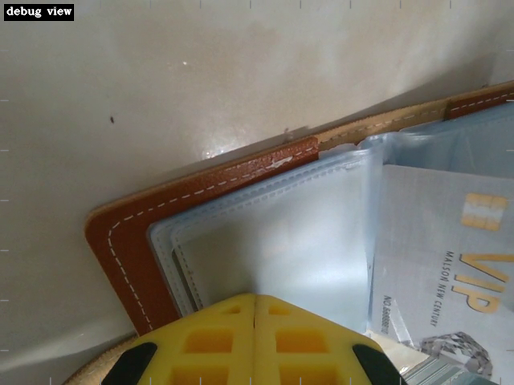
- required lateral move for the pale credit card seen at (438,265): right
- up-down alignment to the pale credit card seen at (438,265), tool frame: up by 12 millimeters
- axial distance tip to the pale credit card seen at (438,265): 6 millimeters
